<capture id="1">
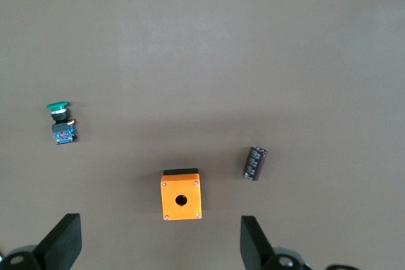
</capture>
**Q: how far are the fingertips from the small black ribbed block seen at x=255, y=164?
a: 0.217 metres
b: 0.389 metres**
b

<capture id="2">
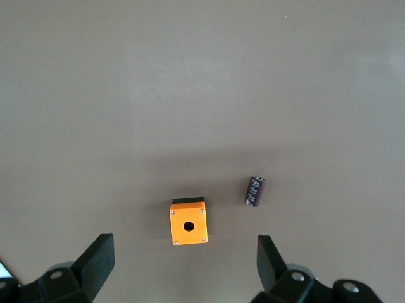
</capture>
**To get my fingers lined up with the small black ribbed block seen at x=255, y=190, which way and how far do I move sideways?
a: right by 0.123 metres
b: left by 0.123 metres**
a

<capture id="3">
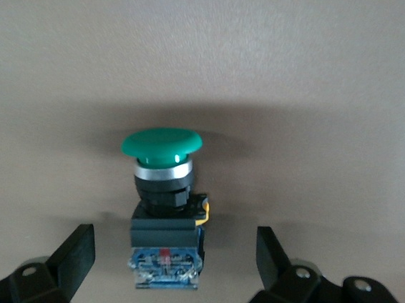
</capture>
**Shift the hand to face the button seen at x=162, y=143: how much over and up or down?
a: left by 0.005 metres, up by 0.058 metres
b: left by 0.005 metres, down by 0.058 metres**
a

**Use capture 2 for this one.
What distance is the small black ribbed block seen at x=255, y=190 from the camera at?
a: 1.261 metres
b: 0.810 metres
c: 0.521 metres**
c

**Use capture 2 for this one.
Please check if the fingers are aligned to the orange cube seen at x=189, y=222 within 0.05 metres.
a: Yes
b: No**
b

